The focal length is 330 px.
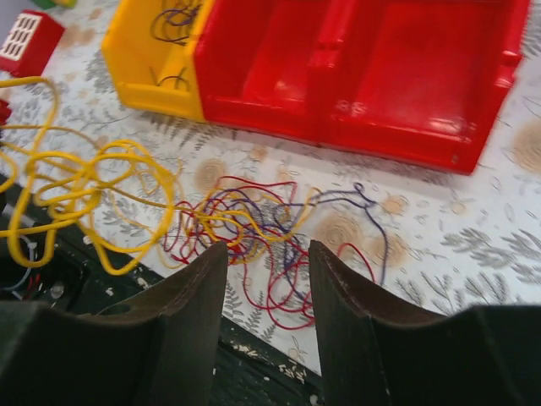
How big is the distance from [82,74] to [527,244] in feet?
1.809

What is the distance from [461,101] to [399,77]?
58 mm

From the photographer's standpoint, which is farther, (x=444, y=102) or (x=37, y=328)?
(x=444, y=102)

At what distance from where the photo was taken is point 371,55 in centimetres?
31.4

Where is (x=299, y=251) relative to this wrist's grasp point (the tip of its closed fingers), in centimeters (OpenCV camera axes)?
(2.7, 2.1, 14.7)

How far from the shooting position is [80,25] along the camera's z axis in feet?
1.623

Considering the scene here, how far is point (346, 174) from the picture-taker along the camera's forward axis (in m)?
0.298

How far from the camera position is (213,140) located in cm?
35.8

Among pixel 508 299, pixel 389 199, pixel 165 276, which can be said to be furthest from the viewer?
pixel 165 276

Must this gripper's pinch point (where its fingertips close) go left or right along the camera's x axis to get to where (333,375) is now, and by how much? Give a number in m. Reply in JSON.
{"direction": "right", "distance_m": 0.020}

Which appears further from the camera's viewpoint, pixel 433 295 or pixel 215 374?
pixel 215 374

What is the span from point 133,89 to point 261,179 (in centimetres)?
17.5

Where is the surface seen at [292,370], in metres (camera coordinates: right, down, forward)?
(0.019, 0.140, 0.282)

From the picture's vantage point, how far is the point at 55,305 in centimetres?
37.5

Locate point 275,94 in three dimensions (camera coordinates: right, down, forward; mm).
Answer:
(5, -116, 342)

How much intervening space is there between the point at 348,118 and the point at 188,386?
0.744 ft

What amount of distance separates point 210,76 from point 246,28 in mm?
74

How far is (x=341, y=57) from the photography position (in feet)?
0.811

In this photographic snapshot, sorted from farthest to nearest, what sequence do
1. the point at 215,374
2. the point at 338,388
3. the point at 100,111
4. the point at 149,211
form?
the point at 100,111 > the point at 149,211 > the point at 215,374 > the point at 338,388

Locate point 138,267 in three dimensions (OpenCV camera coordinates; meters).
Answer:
(-0.148, 0.068, 0.368)

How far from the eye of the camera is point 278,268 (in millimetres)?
300

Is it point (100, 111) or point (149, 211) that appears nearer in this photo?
point (149, 211)

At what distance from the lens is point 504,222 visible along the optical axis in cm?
24.7

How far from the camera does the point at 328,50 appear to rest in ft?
0.799

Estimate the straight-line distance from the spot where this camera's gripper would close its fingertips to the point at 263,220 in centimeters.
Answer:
16.7

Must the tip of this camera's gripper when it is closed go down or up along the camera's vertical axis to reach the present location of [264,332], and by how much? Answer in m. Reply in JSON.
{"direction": "down", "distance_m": 0.091}

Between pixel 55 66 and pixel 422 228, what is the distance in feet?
1.807
